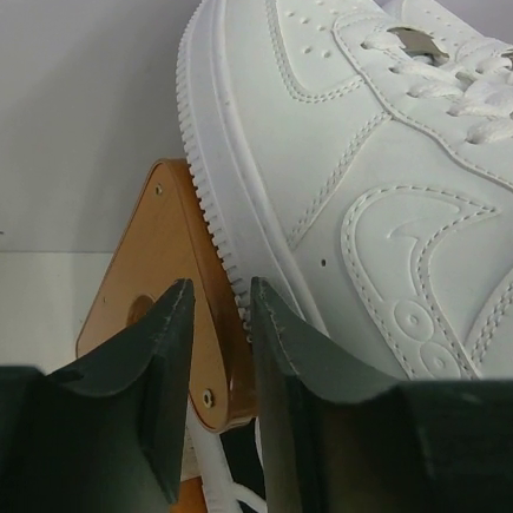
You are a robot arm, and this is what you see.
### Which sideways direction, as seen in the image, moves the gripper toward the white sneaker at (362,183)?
right

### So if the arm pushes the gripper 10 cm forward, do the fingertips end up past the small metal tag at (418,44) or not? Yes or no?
yes

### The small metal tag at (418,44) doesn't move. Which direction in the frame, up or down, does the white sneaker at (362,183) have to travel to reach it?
up

